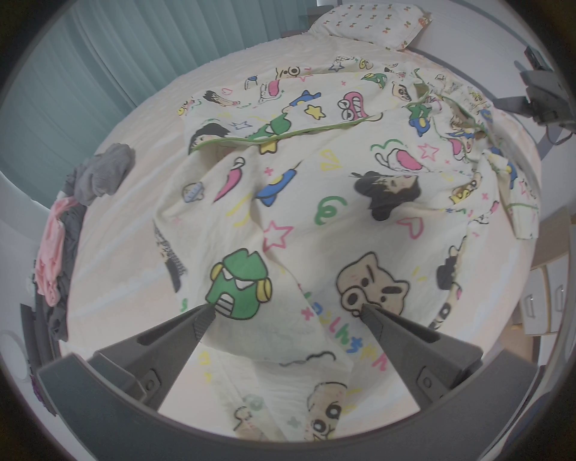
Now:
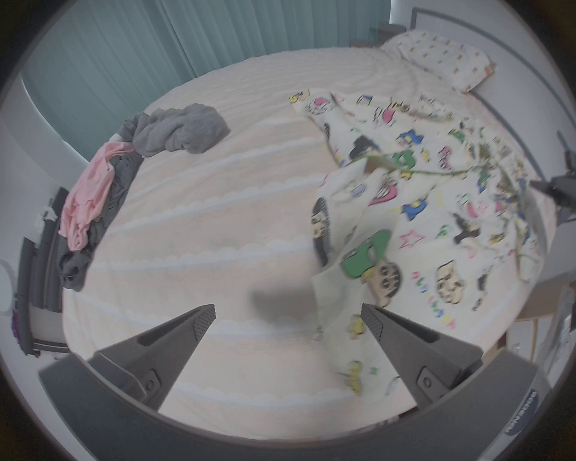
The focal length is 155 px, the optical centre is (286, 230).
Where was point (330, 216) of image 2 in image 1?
[165, 236]
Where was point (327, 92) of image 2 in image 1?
[204, 91]
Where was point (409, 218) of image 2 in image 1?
[266, 204]
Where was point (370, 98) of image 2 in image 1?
[255, 78]
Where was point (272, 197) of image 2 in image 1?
[146, 225]
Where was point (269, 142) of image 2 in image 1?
[155, 165]
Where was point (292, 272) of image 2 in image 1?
[155, 301]
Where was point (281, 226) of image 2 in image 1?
[149, 254]
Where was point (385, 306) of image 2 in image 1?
[247, 339]
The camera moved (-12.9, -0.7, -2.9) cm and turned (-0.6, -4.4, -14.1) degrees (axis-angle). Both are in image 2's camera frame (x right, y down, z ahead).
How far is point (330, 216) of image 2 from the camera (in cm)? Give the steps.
In image 1: (165, 236)
Lens distortion: too large to triangulate
Depth ~ 14.3 cm
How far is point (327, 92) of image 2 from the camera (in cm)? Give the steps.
In image 1: (204, 91)
Lens distortion: too large to triangulate
Depth ~ 21.0 cm
